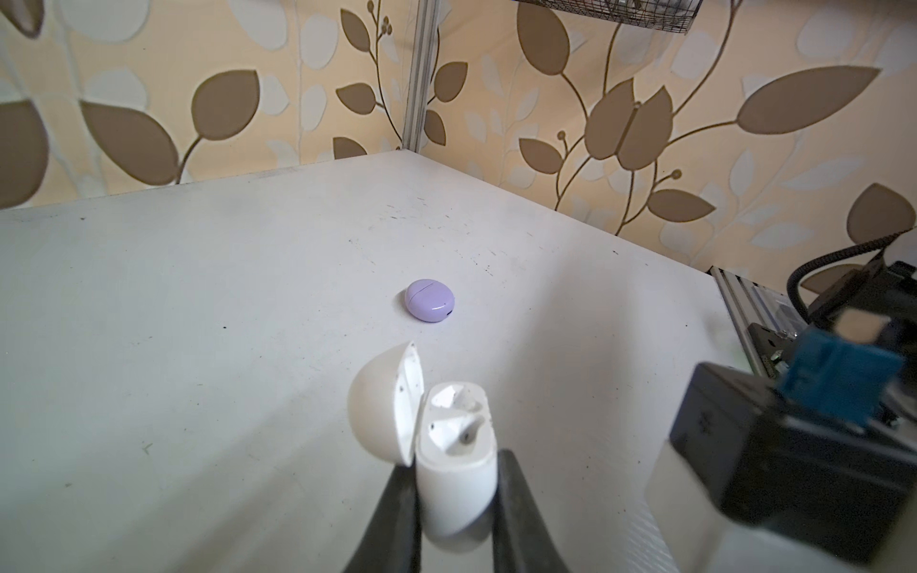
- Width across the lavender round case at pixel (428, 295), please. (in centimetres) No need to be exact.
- around 5 centimetres
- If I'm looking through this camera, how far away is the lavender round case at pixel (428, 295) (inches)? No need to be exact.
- around 12 inches
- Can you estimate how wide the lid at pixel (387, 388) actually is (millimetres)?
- around 19 millimetres
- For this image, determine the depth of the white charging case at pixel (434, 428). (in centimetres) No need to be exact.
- around 8 centimetres
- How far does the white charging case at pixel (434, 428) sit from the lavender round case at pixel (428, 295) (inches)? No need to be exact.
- around 9 inches
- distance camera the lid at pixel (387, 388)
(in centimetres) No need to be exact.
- around 8 centimetres
